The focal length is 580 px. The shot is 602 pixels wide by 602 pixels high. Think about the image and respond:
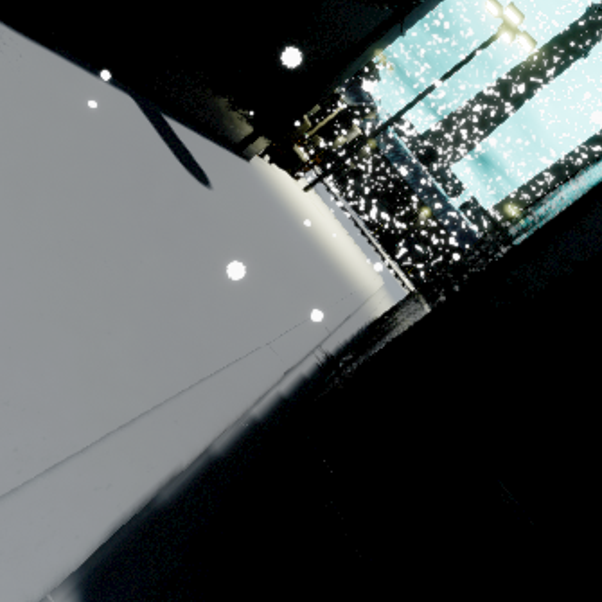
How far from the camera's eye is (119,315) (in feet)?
12.5

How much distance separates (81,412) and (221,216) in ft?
17.4

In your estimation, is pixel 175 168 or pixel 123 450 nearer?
pixel 123 450

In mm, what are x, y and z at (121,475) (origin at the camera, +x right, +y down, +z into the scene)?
(-847, 786, 2871)

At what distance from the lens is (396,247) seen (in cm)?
4942

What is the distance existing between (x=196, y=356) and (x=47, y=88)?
10.0 ft

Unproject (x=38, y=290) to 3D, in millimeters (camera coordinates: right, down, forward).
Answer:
(-1470, -79, 3237)

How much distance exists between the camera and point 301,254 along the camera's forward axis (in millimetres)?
11553

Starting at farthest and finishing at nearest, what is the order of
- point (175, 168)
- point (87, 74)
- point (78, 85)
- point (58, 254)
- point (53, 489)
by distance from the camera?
point (175, 168) > point (87, 74) > point (78, 85) > point (58, 254) > point (53, 489)

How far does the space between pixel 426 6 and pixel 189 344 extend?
1132cm

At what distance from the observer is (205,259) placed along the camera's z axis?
610 centimetres

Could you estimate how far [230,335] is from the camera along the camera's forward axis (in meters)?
5.35

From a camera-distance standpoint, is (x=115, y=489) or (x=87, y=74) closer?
(x=115, y=489)

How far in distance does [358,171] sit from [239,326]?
56847 mm

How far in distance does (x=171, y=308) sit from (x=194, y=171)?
4.27 meters

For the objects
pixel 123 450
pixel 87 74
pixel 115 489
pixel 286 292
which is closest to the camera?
pixel 115 489

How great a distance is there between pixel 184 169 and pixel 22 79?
3.03 metres

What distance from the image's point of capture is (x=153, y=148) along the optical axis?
7206mm

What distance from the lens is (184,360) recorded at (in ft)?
14.0

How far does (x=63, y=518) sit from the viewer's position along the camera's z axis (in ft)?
8.04

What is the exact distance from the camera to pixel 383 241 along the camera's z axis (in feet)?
166

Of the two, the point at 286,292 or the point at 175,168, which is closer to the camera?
the point at 175,168

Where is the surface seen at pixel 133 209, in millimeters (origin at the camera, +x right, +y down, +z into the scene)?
(-1561, -869, 5251)
